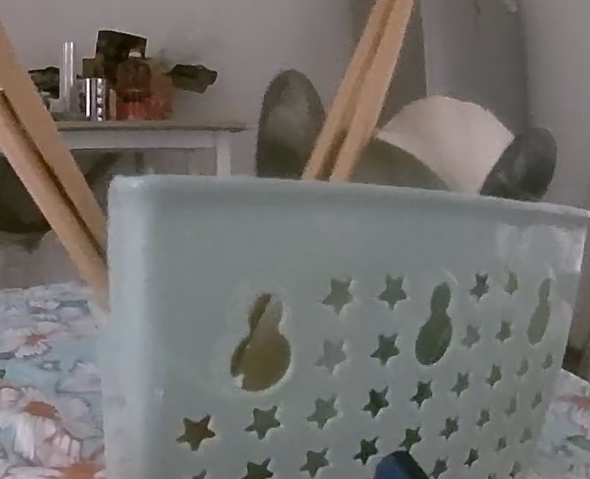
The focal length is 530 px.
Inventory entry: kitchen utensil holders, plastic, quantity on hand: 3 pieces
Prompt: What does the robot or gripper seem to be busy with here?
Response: It seems to be working with utensils in or around a plastic holder, though the exact step isn't clear.

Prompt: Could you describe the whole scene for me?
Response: A pale green plastic basket with star-shaped cutouts stands on a floral cloth, with wooden sticks and rounded utensil-like shapes showing above its rim. Behind it, a white table against a plain wall holds a few bottles and other small items.

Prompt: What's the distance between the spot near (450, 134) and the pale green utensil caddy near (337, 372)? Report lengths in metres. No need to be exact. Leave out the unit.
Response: 0.09

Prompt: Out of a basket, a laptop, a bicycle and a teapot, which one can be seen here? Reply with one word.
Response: Basket

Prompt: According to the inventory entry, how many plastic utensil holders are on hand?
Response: 3 pieces

